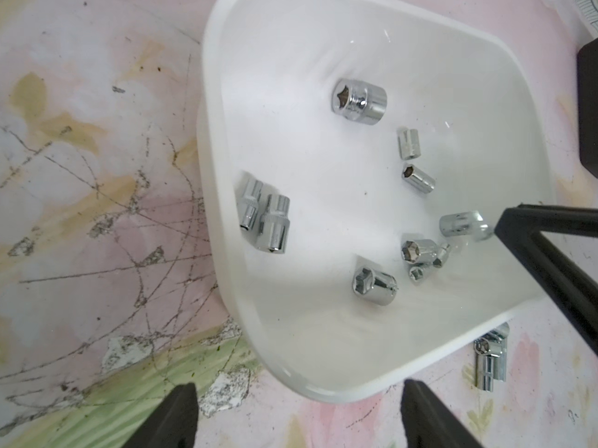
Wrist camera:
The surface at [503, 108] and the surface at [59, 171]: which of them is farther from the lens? That's the surface at [503, 108].
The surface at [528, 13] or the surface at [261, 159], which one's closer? The surface at [261, 159], by the look of it.
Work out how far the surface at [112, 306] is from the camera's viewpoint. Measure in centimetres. Its depth is about 14.1cm.
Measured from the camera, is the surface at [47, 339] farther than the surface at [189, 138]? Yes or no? no
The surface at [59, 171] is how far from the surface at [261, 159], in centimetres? 9.5cm
